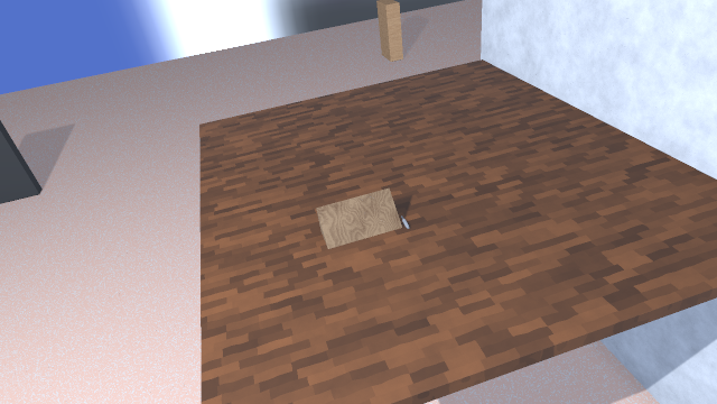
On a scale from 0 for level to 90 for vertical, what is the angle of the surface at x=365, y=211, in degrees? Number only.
44
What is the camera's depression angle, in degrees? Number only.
34
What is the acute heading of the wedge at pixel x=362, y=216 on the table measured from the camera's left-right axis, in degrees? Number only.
17
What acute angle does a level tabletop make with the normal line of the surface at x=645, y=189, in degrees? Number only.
90
